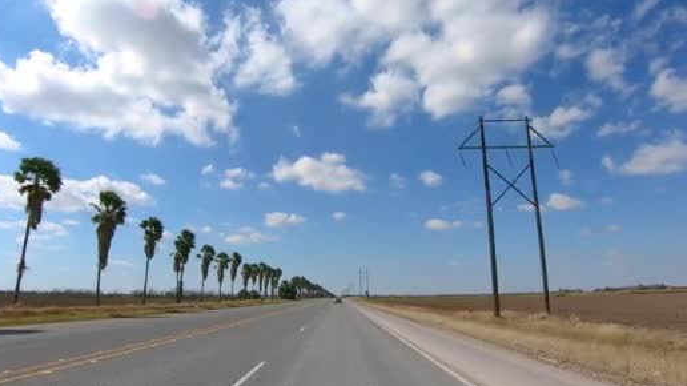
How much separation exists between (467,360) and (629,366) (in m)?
3.74

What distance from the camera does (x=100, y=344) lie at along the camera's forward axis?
1963 centimetres

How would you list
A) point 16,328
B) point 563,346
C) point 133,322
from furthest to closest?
point 133,322, point 16,328, point 563,346

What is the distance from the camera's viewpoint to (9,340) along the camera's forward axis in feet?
69.6

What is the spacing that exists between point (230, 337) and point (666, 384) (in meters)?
16.3

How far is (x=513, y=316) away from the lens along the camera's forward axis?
36169 mm

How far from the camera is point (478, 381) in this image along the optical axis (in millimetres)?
12068

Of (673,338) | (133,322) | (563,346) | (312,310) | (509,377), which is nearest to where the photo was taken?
(509,377)

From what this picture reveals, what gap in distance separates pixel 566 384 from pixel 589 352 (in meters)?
5.35

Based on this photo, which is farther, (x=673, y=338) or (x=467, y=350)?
(x=673, y=338)

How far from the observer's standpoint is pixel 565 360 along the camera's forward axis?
15.9 m

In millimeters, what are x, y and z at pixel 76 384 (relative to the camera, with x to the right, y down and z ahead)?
(-4638, 3318, 10752)

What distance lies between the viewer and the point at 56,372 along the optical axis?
12318 mm

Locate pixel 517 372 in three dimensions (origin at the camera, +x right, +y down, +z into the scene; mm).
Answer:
(3626, 3742, 13220)

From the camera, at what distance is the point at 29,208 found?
5375cm

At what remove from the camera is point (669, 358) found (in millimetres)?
14117

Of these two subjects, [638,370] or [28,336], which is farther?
[28,336]

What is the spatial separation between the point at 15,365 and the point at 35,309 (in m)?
37.5

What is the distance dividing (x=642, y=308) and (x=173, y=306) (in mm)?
52569

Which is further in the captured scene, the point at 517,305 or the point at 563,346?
the point at 517,305

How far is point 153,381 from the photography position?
1138 cm

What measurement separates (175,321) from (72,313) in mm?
14969

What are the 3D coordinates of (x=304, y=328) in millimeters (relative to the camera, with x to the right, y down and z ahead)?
(-2019, 6908, 31967)
